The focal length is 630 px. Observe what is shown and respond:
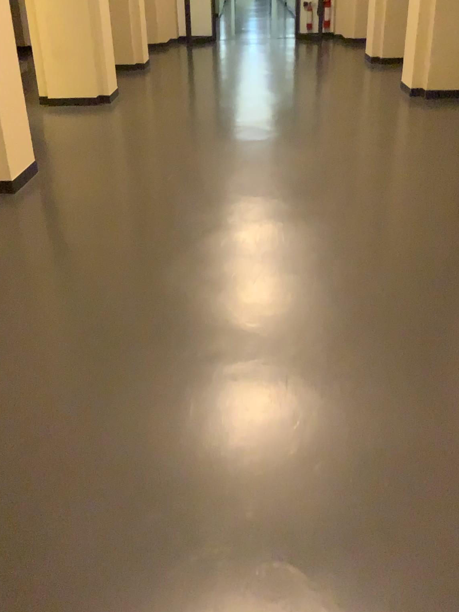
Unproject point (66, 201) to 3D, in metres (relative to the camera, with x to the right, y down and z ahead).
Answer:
(-1.10, -0.70, 4.24)

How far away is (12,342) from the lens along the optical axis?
2.67 metres

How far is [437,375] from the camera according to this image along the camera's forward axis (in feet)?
7.82

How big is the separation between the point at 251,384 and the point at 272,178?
2534mm

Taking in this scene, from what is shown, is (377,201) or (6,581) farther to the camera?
(377,201)

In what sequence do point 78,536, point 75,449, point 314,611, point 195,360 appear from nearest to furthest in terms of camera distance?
point 314,611
point 78,536
point 75,449
point 195,360

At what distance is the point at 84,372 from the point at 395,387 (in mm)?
1179

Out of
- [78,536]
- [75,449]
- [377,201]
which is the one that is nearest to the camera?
[78,536]

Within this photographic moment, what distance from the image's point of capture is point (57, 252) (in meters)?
3.50

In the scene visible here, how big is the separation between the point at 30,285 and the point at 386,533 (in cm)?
211

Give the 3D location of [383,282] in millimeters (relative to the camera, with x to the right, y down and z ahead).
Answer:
(748, -114, 3068)

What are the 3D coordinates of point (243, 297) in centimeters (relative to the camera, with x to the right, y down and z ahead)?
(6, -4, 298)

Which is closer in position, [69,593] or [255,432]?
[69,593]

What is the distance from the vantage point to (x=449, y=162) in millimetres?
4728

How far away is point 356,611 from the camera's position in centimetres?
155

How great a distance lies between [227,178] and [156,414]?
2717 millimetres

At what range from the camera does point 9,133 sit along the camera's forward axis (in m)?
4.36

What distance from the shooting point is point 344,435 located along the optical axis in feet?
6.92

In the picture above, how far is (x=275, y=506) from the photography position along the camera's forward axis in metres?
1.84

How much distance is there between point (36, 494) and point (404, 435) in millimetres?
1169

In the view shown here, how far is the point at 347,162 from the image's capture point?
4.85 metres

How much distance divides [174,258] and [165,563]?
195cm

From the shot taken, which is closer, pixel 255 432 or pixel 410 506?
pixel 410 506
